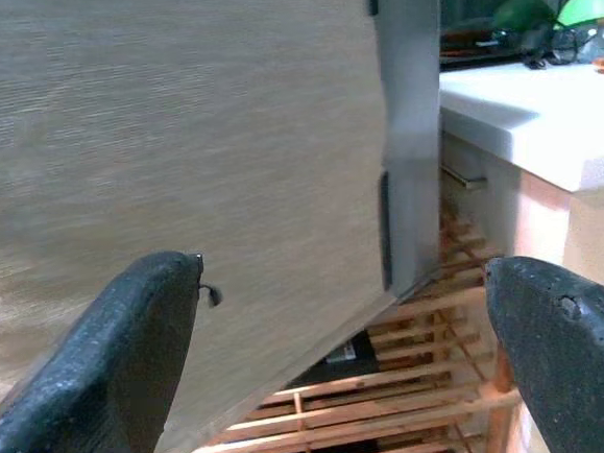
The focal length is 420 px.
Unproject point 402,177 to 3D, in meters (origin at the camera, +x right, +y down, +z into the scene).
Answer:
(0.080, -0.039, 0.336)

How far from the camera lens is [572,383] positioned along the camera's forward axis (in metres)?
0.070

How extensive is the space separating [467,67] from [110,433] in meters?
0.975

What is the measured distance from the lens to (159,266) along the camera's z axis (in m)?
0.081

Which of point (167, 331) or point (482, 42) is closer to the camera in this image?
point (167, 331)

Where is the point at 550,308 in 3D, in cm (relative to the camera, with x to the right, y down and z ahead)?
(4.4, 1.5, 7.5)

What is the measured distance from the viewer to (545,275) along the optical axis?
0.261ft

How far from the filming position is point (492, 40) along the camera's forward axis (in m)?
0.929

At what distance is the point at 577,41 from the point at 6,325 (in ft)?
3.218

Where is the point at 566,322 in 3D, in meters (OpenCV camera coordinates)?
(0.044, 0.016, 0.070)

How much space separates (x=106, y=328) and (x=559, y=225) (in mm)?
401

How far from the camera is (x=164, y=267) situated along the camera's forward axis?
8.2cm

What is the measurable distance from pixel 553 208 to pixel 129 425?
399 mm

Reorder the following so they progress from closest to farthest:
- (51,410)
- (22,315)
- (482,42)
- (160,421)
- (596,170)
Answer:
(51,410)
(160,421)
(22,315)
(596,170)
(482,42)

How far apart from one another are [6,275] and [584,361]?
7.76 inches

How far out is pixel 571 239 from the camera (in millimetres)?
368

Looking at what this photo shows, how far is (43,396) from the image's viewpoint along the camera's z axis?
0.057 m

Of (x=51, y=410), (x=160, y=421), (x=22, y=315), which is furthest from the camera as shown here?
(x=22, y=315)

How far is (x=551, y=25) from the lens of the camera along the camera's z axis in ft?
2.867

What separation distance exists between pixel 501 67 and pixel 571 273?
91.7 centimetres

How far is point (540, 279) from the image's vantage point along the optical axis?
0.262ft

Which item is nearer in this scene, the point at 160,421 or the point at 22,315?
the point at 160,421

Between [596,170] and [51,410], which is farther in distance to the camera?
[596,170]
